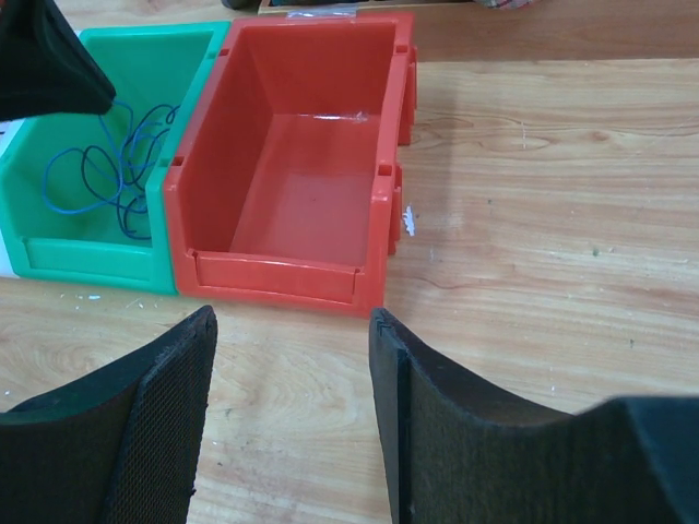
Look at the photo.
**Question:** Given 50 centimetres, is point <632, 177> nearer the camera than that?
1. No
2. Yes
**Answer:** 2. Yes

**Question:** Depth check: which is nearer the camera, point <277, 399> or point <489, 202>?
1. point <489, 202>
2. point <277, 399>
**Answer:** 2. point <277, 399>

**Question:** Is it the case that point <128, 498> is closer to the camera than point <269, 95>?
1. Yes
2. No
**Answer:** 1. Yes

